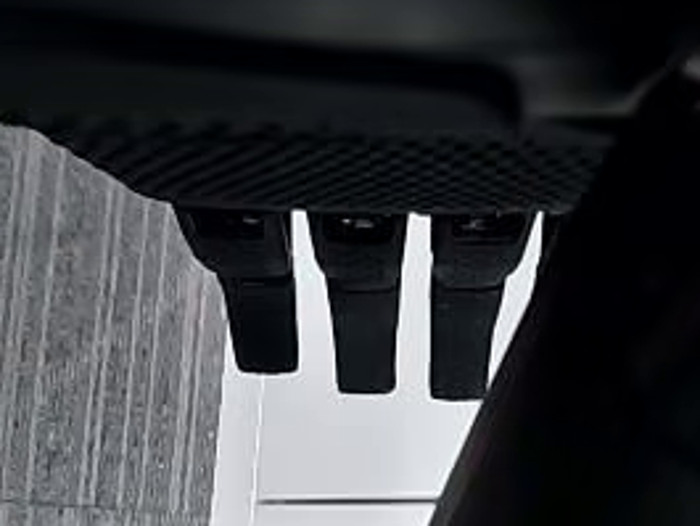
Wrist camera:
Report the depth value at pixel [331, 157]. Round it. 0.08 m
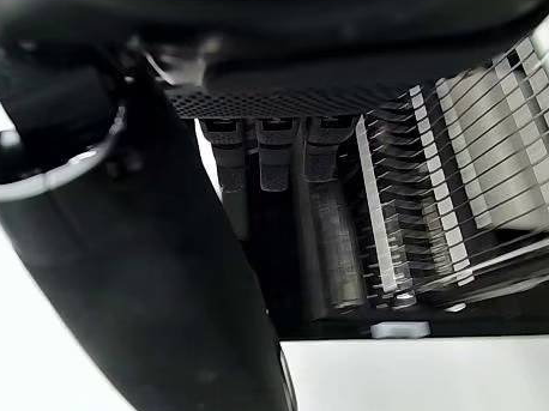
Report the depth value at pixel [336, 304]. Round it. 0.39 m
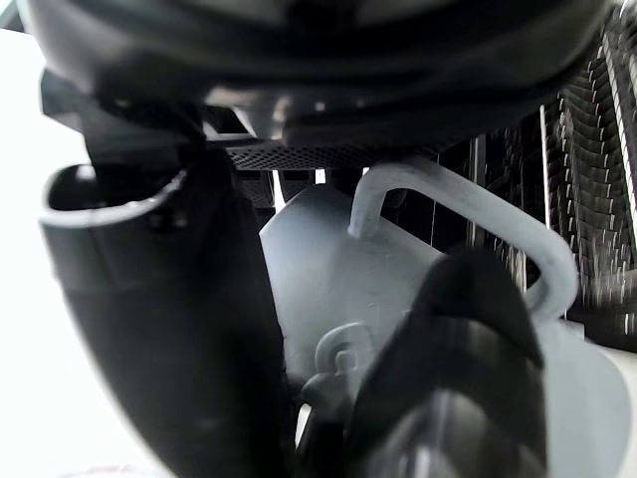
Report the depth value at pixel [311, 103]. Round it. 0.05 m
